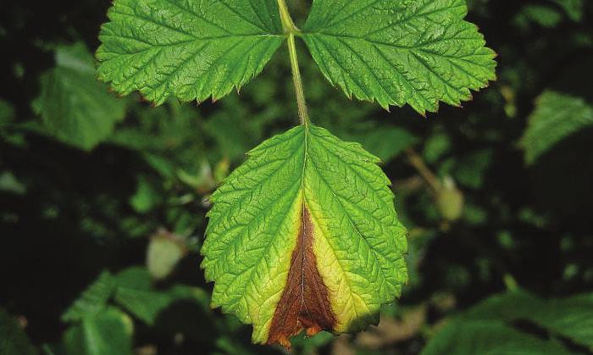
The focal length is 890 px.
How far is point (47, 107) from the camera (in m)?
0.396
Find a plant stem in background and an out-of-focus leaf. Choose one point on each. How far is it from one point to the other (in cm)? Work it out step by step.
Plant stem in background: pixel (423, 170), depth ≈ 46.7 cm
Out-of-focus leaf: pixel (77, 100), depth ≈ 40.7 cm
Difference across the image ≈ 16.9 cm
Depth difference = 46.7 - 40.7 = 6.0 cm
Total distance = sqrt(difference across the image^2 + depth difference^2) = sqrt(16.9^2 + 6.0^2) = 17.9 cm
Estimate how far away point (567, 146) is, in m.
0.420
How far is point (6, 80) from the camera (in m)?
0.404
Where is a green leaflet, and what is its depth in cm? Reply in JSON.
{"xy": [279, 218], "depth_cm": 30.2}
